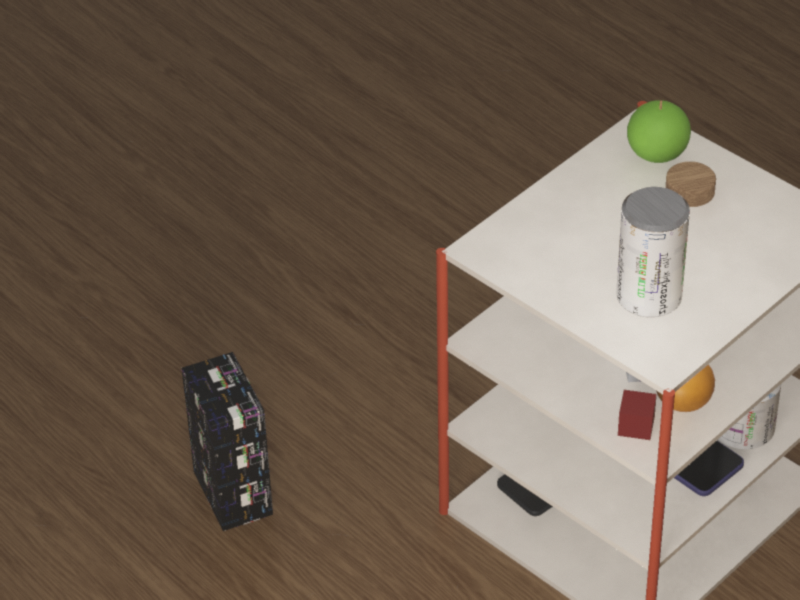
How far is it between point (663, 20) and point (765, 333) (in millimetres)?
959

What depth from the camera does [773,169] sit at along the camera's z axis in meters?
3.095

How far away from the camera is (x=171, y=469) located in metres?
2.724

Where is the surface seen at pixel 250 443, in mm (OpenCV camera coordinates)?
(-166, 159, 2576)

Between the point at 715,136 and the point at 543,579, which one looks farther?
the point at 715,136

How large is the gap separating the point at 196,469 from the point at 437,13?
3.107 feet

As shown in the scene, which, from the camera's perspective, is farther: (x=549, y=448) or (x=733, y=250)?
(x=549, y=448)

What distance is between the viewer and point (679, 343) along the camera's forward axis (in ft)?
7.506

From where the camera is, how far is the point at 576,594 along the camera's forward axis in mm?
2568

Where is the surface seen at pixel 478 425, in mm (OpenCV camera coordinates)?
(87, 139, 2575)

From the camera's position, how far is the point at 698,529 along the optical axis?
246.1 cm

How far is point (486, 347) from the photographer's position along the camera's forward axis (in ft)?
8.124

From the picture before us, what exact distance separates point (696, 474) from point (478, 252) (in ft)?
1.167

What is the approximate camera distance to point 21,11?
11.096 feet

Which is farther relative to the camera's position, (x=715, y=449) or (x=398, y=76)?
(x=398, y=76)

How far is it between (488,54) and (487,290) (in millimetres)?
486

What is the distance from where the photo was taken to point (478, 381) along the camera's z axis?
2.820 metres
